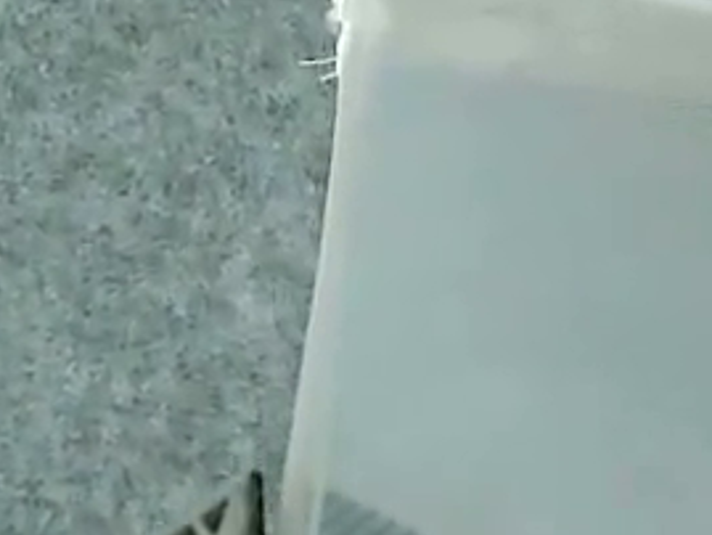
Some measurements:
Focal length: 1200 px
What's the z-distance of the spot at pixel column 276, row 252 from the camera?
~25.5cm.
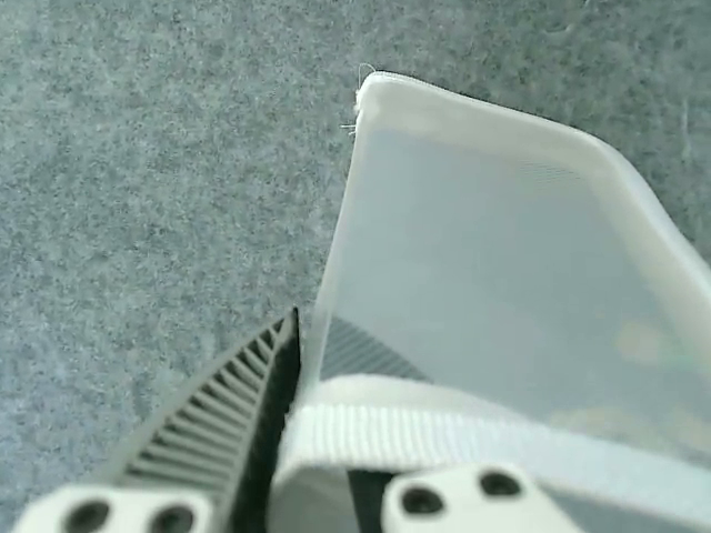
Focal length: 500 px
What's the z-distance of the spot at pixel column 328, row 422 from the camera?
~6.9cm.
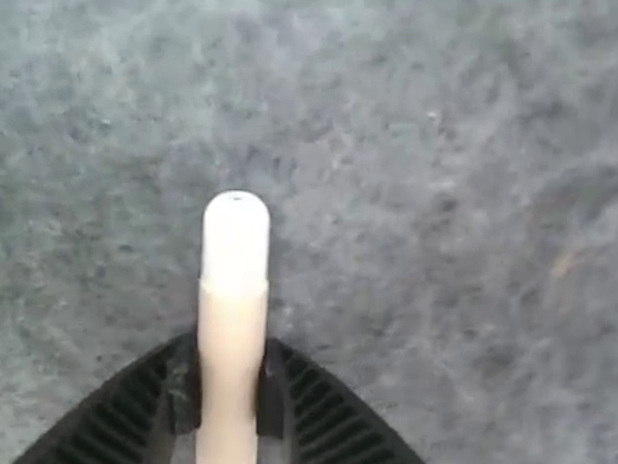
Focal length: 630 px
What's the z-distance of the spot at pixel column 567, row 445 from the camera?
~13.9cm.
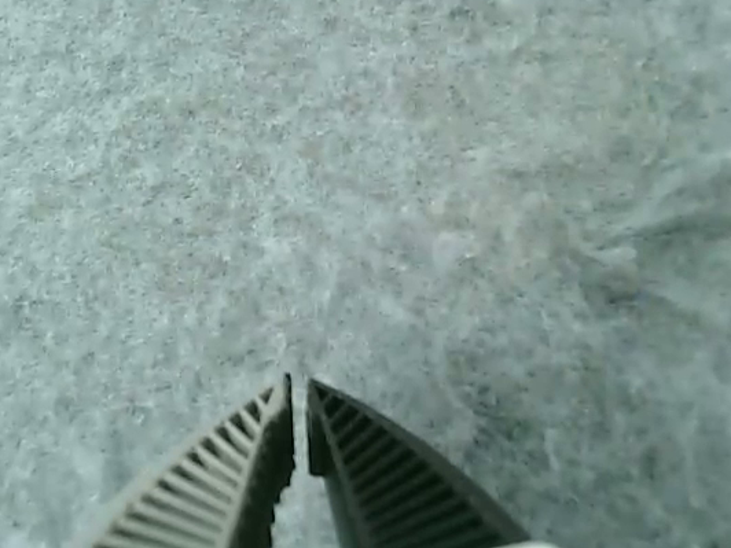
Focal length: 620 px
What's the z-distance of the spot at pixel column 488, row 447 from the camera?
~15.3cm.
